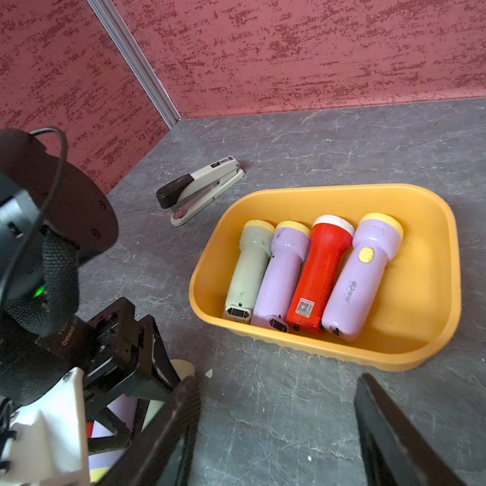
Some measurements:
Q: In a depth image where larger numbers mean farther from the camera, which would have the larger value, the stapler or the lilac flashlight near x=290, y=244?
A: The stapler.
Q: Moving straight from the camera at a steady speed, which of the stapler or the lilac flashlight would be reached sooner?
A: The lilac flashlight.
Q: Suppose an object were set at the exact midpoint of the stapler and the lilac flashlight. Would it show up left of the stapler in the image?
A: No.
Q: In the camera image, is it false that the stapler isn't on the lilac flashlight's right?
A: No.
Q: Is the part of the shallow orange-yellow plastic tray near x=412, y=322 lost if only the right half of the frame is kept?
A: No.
